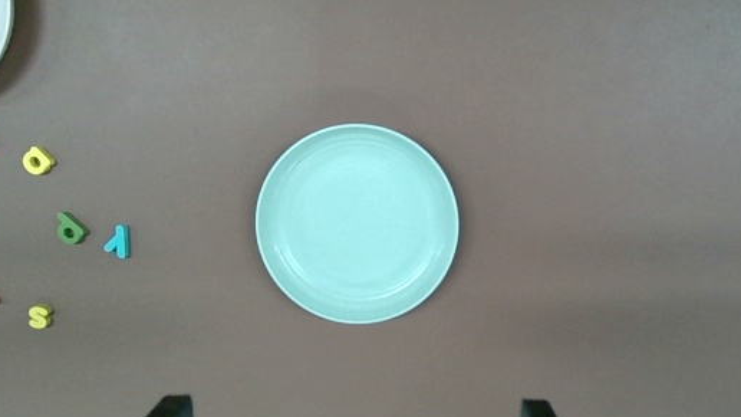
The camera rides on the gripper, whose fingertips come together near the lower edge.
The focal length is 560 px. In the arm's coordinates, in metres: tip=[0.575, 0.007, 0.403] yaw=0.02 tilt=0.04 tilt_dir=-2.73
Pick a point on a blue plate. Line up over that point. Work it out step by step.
Blue plate: at (358, 210)
Spot straight below the gripper: (399, 216)
Gap right in the image ≈ -0.041 m
Gap up in the image ≈ 0.007 m
Image right, in the arm's axes = (cos(yaw), sin(yaw)) = (cos(0.02), sin(0.02)) = (1.000, 0.020)
Image up, in the arm's axes = (-sin(yaw), cos(yaw)) = (-0.020, 1.000)
Move = gap right × image right + gap up × image up = -0.041 × (1.000, 0.020) + 0.007 × (-0.020, 1.000) = (-0.041, 0.006) m
Target = tip + move = (0.575, 0.007) + (-0.041, 0.006) = (0.534, 0.013) m
Length of the move = √((-0.041)² + 0.006²) = 0.041 m
Already lined up (within 0.02 m)? 0.041 ≥ 0.02, so no
